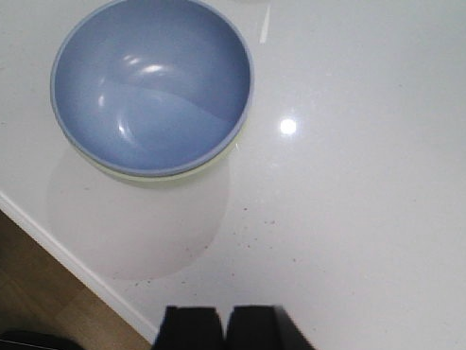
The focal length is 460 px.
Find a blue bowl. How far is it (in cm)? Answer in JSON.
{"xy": [153, 75], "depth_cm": 36.7}
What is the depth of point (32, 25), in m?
0.410
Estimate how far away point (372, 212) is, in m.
0.358
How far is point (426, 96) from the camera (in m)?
0.396
